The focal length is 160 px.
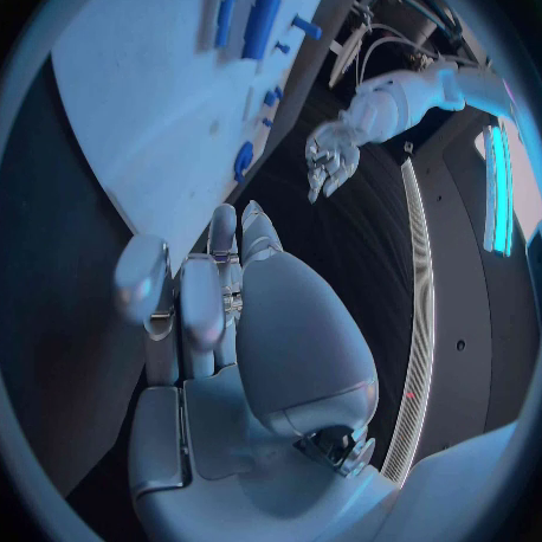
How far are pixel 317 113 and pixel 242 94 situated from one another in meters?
1.739

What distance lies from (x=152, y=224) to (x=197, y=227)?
13.8 centimetres

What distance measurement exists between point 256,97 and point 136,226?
0.229 metres

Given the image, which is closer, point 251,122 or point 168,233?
point 168,233

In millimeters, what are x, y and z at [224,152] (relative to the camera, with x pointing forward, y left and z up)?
(222, 74, 154)

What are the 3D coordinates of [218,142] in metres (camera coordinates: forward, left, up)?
(0.190, 0.073, 0.146)

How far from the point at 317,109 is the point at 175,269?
1.928 m

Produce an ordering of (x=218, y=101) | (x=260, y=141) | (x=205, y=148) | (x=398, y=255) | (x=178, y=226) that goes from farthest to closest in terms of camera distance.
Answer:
(x=398, y=255)
(x=260, y=141)
(x=178, y=226)
(x=205, y=148)
(x=218, y=101)

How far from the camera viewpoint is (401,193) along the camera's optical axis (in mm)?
1906

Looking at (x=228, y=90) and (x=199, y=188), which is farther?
(x=199, y=188)

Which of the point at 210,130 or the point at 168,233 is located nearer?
the point at 210,130

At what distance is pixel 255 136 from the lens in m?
0.308

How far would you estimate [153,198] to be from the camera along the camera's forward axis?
0.128m

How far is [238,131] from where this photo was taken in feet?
0.741

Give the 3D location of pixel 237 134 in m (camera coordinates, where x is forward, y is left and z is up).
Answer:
(0.228, 0.056, 0.186)

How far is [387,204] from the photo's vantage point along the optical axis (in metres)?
1.537

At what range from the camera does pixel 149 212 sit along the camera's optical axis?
132mm

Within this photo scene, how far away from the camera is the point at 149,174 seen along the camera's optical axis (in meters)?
0.107

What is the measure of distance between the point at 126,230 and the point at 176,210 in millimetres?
81

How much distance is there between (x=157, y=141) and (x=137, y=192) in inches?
1.57

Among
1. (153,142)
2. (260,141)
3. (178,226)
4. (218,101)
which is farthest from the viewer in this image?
(260,141)

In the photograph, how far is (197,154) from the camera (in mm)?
160

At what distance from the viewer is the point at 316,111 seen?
134.0 centimetres
